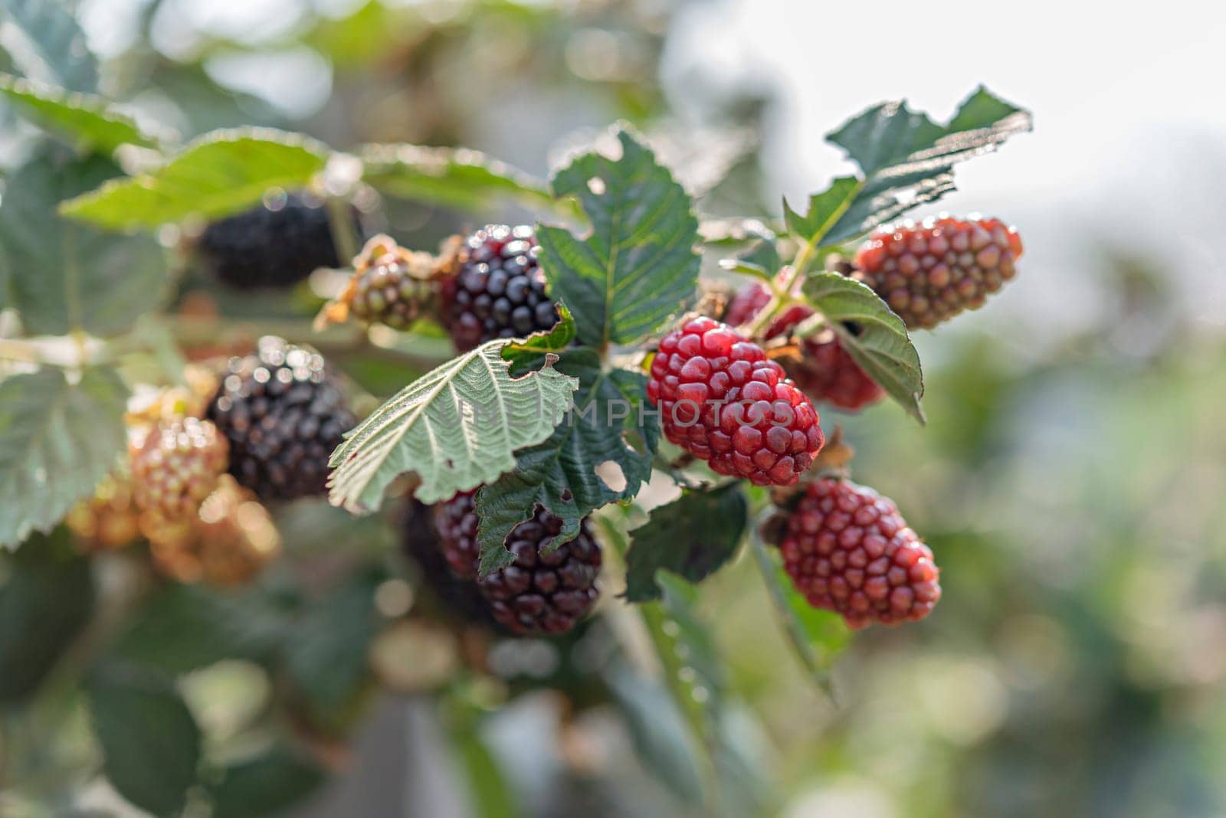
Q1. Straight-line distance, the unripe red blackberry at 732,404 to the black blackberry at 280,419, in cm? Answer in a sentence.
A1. The distance from the unripe red blackberry at 732,404 to the black blackberry at 280,419 is 7.2 cm.

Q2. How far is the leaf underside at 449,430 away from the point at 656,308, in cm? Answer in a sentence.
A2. The actual distance between the leaf underside at 449,430 and the point at 656,308 is close to 3.9 cm.

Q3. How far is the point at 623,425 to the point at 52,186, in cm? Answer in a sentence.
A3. distance from the point at 623,425 to the point at 52,186 is roughly 12.2 cm

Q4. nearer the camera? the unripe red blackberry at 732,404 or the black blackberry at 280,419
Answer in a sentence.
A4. Looking at the unripe red blackberry at 732,404 and the black blackberry at 280,419, what sits nearer the lens is the unripe red blackberry.

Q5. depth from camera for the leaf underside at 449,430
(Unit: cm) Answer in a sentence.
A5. Along the camera's viewing axis, the leaf underside at 449,430 is 16.1 cm out.

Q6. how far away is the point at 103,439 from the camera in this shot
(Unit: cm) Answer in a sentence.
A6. The camera sees the point at 103,439 at a depth of 21.0 cm.

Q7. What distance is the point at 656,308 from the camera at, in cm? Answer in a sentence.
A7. The z-distance from the camera to the point at 656,308 is 18.7 cm.

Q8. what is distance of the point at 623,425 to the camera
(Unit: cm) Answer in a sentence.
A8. In this image, the depth of the point at 623,425 is roughly 17.7 cm.

